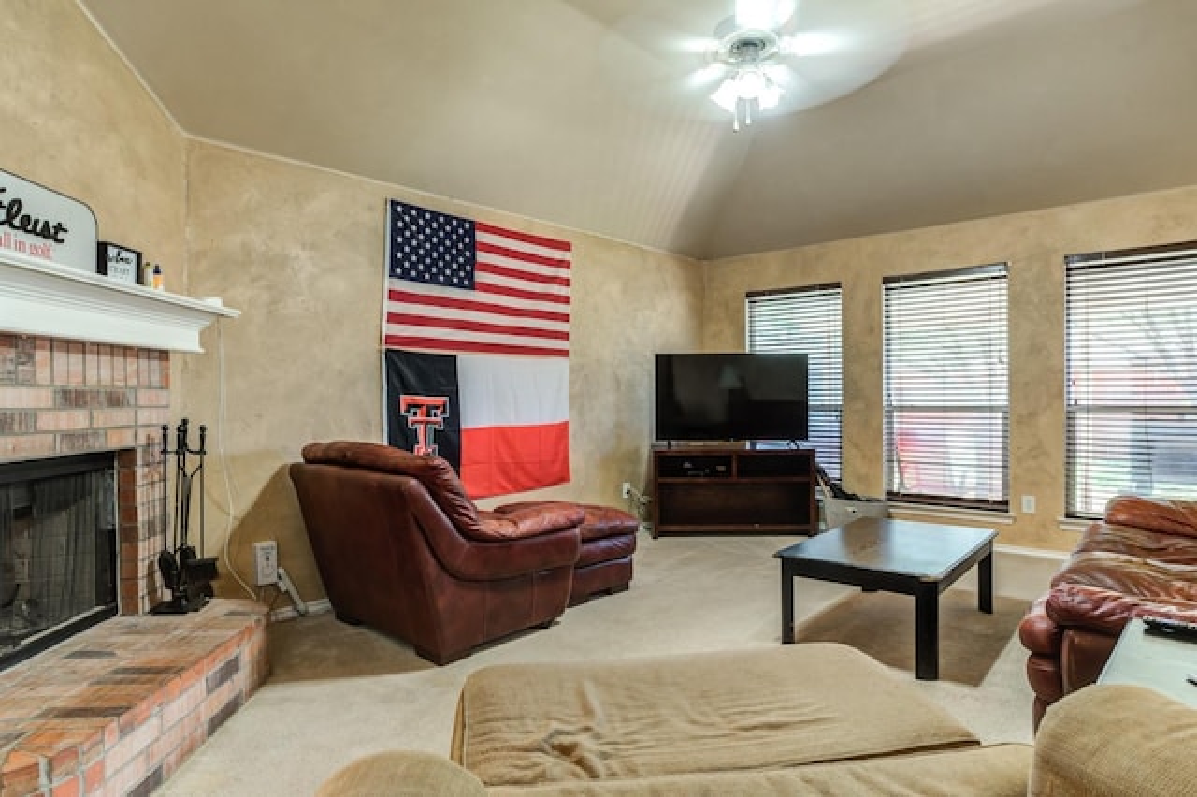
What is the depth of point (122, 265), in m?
2.52
